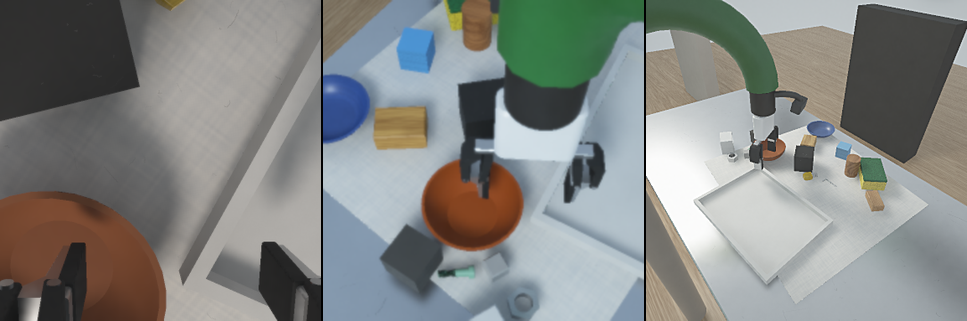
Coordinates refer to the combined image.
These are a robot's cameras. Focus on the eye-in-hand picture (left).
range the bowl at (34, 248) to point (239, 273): 10.1 centimetres.
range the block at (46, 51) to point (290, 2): 11.0 centimetres.
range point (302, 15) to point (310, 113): 4.3 centimetres.
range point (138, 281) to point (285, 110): 9.9 centimetres.
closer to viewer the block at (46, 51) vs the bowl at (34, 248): The block.
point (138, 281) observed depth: 18.2 centimetres.
